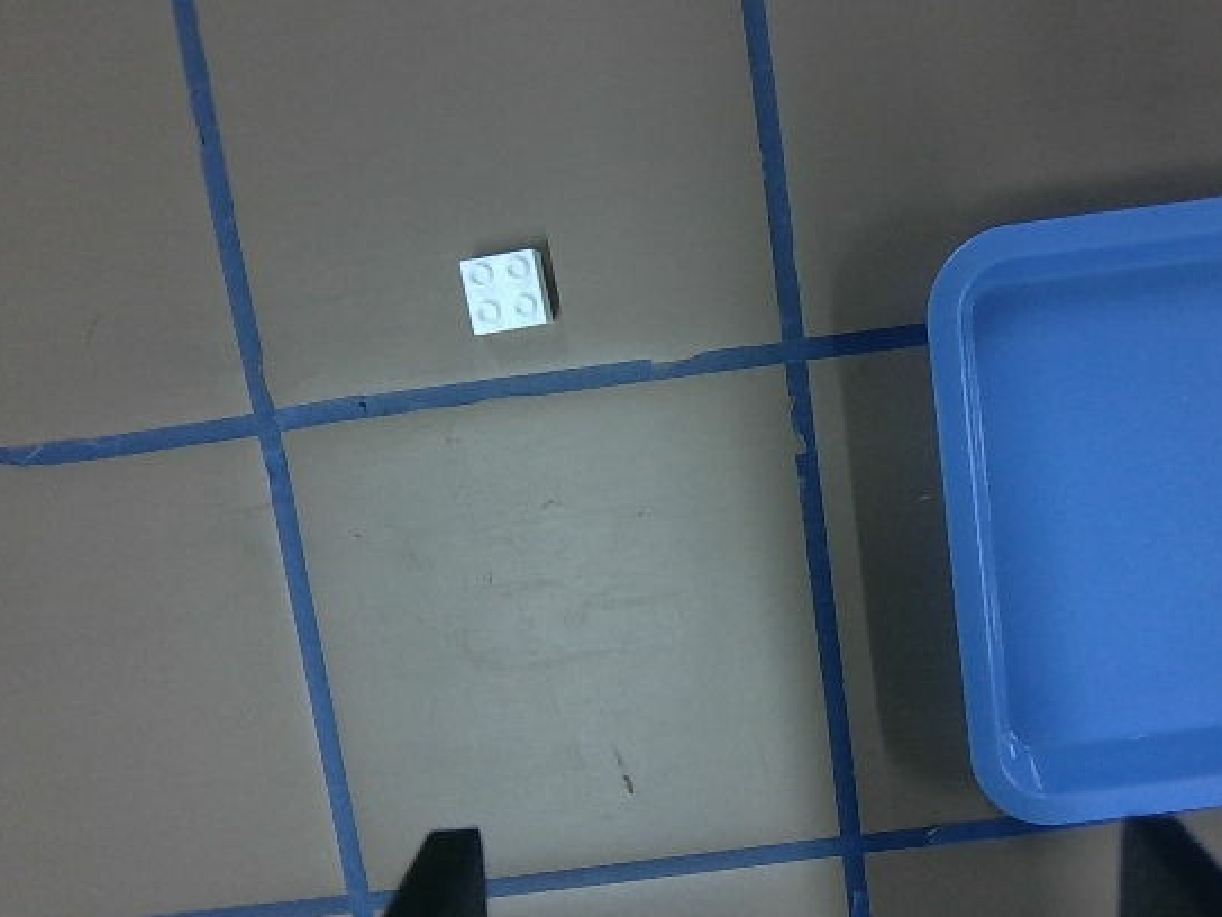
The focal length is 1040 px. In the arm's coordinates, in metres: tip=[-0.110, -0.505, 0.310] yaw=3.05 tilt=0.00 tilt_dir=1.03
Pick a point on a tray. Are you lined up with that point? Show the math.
Tray: pixel (1184, 387)
Where the gripper would land: (746, 518)
Gap right in the picture ≈ 0.197 m
Gap up in the picture ≈ 0.055 m
Picture right, in the arm's axes = (cos(yaw), sin(yaw)) = (cos(3.05), sin(3.05)) = (-0.996, 0.091)
Picture up, in the arm's axes = (-sin(yaw), cos(yaw)) = (-0.091, -0.996)
Move = gap right × picture right + gap up × picture up = 0.197 × (-0.996, 0.091) + 0.055 × (-0.091, -0.996) = (-0.201, -0.037) m
Goal = tip + move = (-0.110, -0.505) + (-0.201, -0.037) = (-0.311, -0.542) m
Distance to move = √((-0.201)² + (-0.037)²) = 0.204 m
Lined up (within 0.02 m)? 0.204 ≥ 0.02, so no
